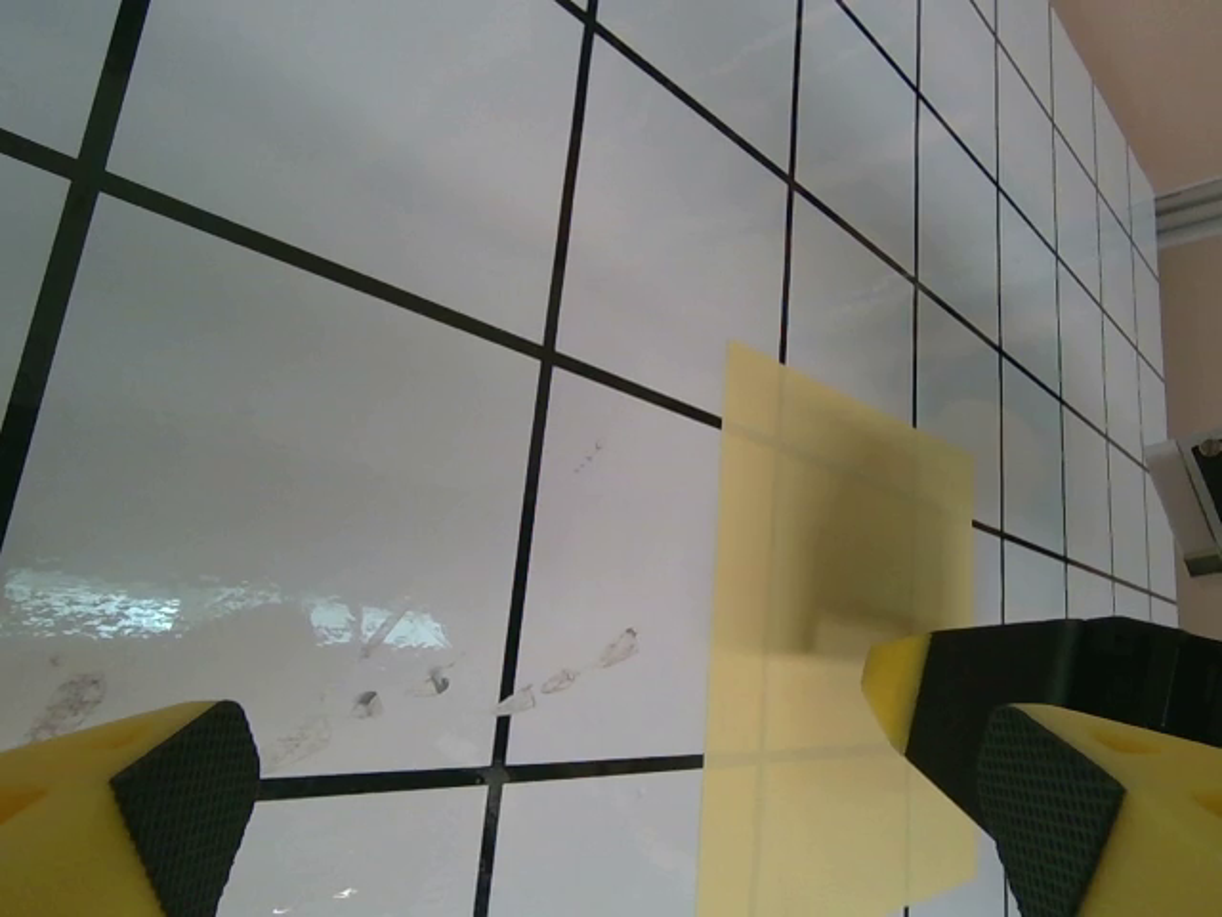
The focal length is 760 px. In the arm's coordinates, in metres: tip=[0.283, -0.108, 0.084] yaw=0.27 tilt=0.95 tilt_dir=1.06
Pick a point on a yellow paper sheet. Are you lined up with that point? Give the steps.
Yellow paper sheet: at (846, 505)
Spot straight below the gripper: (346, 680)
Error right in the image ≈ 0.192 m
Error up in the image ≈ 0.048 m
Image right, in the arm's axes = (cos(yaw), sin(yaw)) = (cos(0.27), sin(0.27)) = (0.964, 0.267)
Image up, in the arm's axes = (-sin(yaw), cos(yaw)) = (-0.267, 0.964)
Move = error right * image right + error up * image up = 0.192 * (0.964, 0.267) + 0.048 * (-0.267, 0.964) = (0.172, 0.098) m
New position = tip + move = (0.283, -0.108) + (0.172, 0.098) = (0.455, -0.010) m
Distance to move = sqrt(0.172^2 + 0.098^2) = 0.198 m
Lined up (within 0.02 m)? 0.198 >= 0.02, so no
